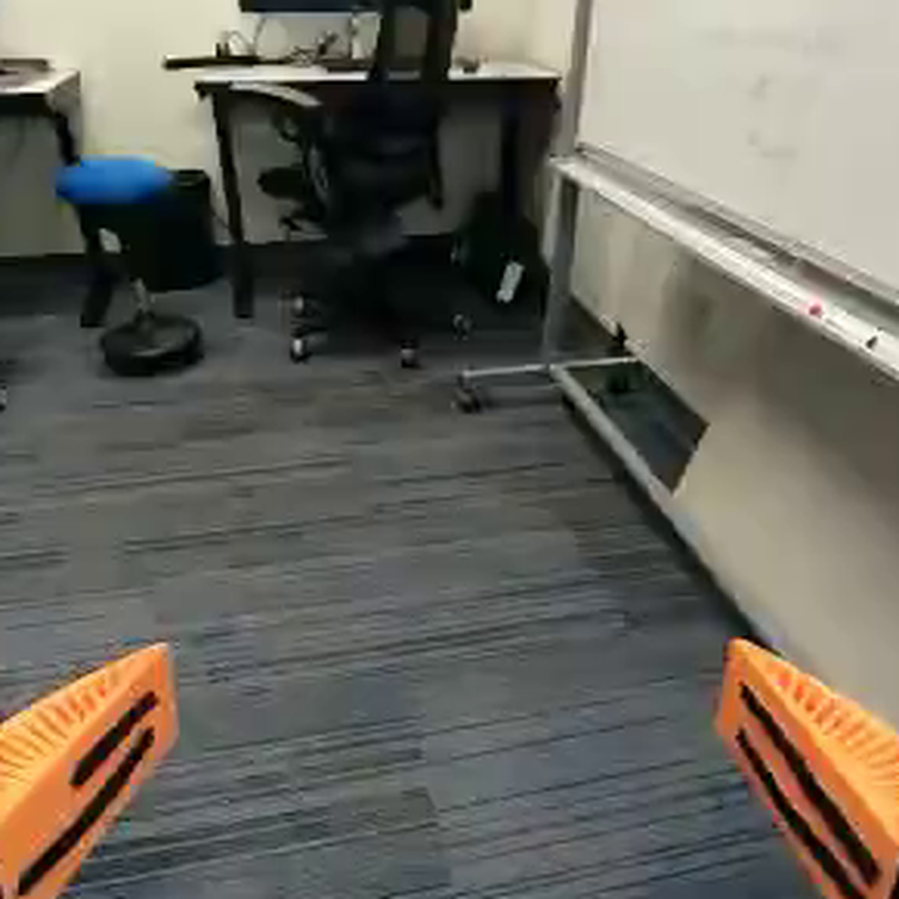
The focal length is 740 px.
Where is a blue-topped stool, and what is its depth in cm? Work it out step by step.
Position in the image: (125, 193)
Opposite edges: (111, 158), (148, 374)
Size in pixels = √((148 − 111)² + (374 − 158)²) = 219 px
Actual size ≈ 62.8 cm
Depth = focal length × actual size ÷ size in pixels = 740 × 62.8 ÷ 219 = 212.2 cm
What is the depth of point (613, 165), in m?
1.63
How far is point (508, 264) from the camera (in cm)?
273.8
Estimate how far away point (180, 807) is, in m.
1.14
